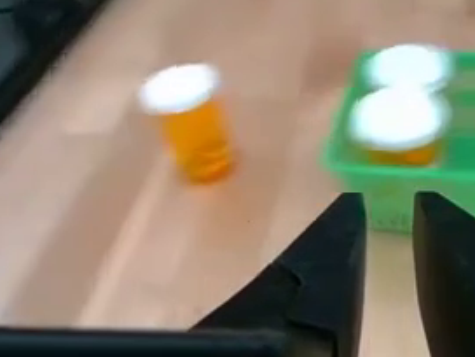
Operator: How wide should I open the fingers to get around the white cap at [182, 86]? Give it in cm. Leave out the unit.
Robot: 4.9
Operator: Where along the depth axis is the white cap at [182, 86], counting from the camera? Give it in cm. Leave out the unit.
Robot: 34.2
